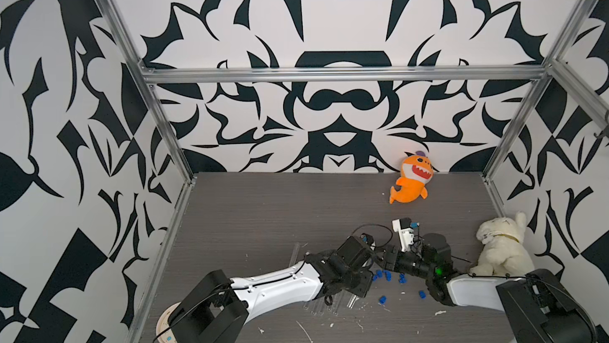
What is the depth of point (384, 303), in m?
0.911
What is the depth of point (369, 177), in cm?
125.9
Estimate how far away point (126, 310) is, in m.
0.897
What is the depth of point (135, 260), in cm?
94.6
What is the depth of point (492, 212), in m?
1.150
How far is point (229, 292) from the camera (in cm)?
48.9
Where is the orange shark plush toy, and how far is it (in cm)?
(416, 171), 114.2 cm
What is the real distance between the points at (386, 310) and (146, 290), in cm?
73.4
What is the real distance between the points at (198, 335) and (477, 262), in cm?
83.1
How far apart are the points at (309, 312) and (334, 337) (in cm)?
9.4
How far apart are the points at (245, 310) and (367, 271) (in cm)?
37.8
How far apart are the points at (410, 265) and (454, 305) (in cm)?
14.4
